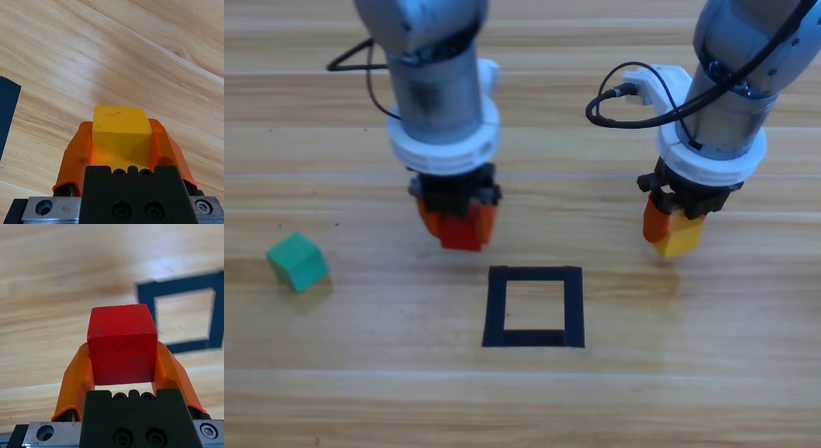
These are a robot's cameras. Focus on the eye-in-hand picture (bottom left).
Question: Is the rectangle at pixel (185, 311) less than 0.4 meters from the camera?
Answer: yes

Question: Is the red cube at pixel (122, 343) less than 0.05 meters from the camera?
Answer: no

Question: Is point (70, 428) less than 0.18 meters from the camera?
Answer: yes

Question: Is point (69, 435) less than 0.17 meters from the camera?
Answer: yes

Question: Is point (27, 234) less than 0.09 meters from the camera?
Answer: no

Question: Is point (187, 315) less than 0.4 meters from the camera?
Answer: yes

